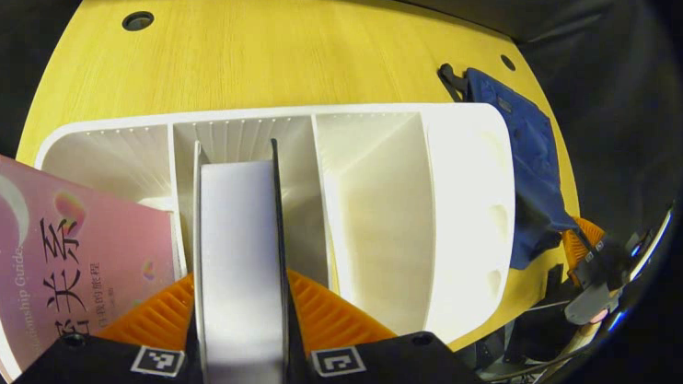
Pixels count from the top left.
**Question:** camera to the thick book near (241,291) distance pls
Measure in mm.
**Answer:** 110 mm

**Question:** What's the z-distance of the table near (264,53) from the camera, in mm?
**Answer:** 371 mm

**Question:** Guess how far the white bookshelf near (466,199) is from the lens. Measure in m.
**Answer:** 0.228 m

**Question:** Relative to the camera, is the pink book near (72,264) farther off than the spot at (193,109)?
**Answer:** no

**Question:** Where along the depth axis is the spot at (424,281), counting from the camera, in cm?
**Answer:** 21.0 cm

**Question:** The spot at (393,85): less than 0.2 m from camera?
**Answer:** no

